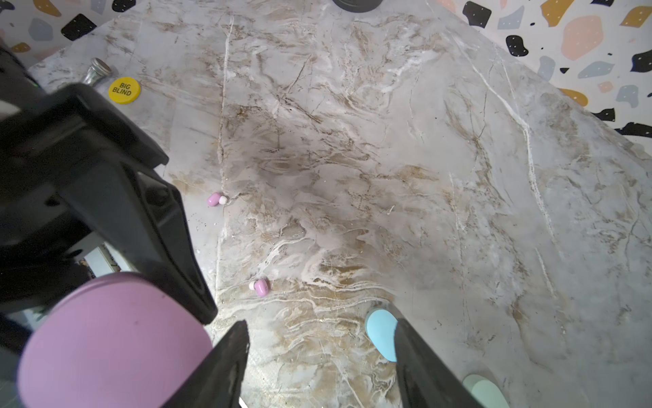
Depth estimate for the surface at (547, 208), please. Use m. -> 0.360 m
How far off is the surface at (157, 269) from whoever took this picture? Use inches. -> 3.7 in
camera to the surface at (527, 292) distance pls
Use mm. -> 325 mm
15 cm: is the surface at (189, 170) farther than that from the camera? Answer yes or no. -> Yes
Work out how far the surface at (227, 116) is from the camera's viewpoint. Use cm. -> 39.1 cm
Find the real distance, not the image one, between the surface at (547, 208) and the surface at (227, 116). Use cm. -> 54.1 cm
